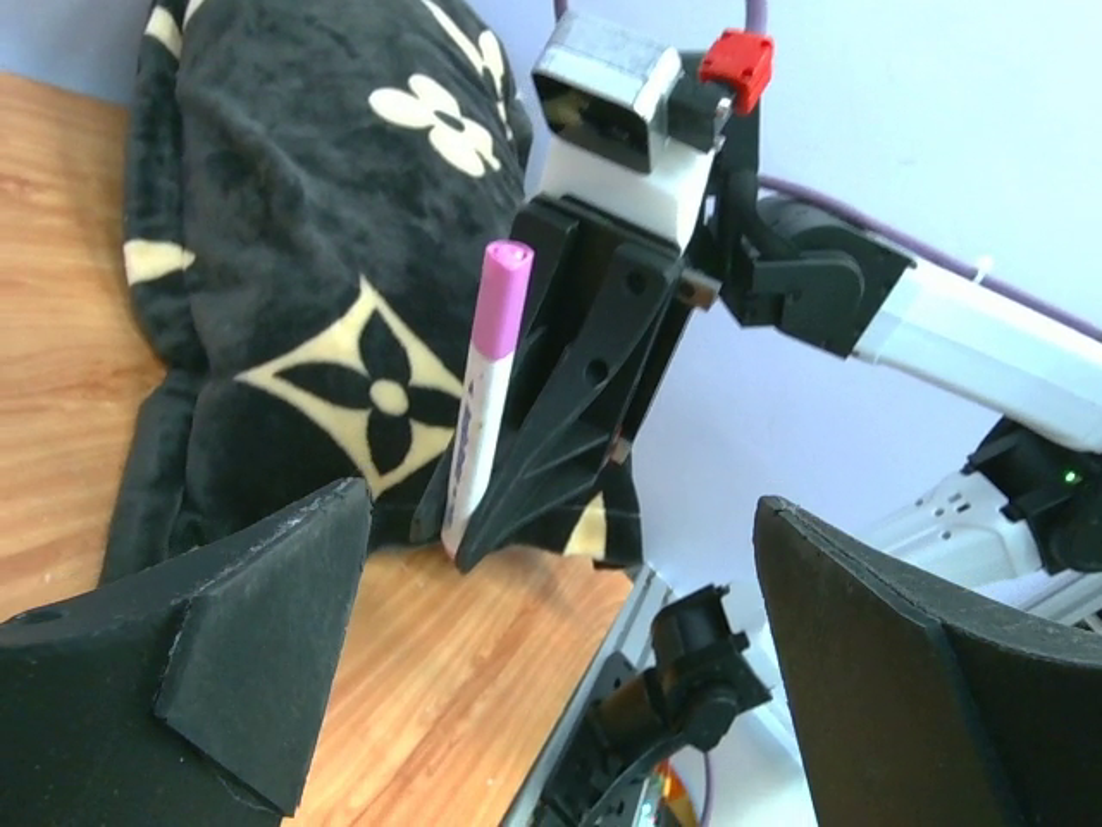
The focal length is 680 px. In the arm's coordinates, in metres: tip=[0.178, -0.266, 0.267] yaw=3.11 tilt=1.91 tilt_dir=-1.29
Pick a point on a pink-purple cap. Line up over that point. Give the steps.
Pink-purple cap: at (507, 266)
Going straight down, the gripper lands: below the image
Offset right in the image ≈ -0.040 m
Offset up in the image ≈ 0.040 m
Image right, in the arm's axes = (cos(yaw), sin(yaw)) = (cos(3.11), sin(3.11)) = (-1.000, 0.032)
Image up, in the arm's axes = (-sin(yaw), cos(yaw)) = (-0.032, -1.000)
Move = offset right · image right + offset up · image up = -0.040 · (-1.000, 0.032) + 0.040 · (-0.032, -1.000) = (0.039, -0.041) m
New position = tip + move = (0.178, -0.266) + (0.039, -0.041) = (0.217, -0.307) m
Length of the move = √(0.039² + (-0.041)²) = 0.057 m
Already lined up (within 0.02 m)? 0.057 ≥ 0.02, so no
